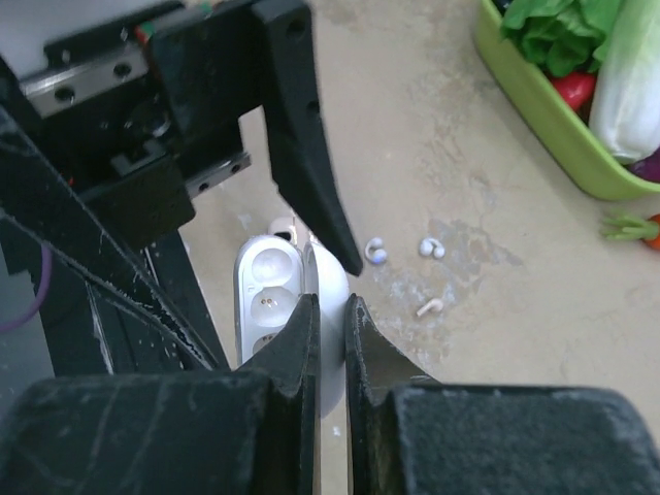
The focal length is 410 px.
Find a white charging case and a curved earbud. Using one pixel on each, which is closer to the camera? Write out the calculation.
White charging case: at (273, 272), depth ≈ 15.0 cm
Curved earbud: at (431, 246), depth ≈ 44.6 cm
Comparison: 15.0 < 44.6
Closer: white charging case
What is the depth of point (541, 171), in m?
0.500
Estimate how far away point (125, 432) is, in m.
0.031
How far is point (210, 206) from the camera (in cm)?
45.2
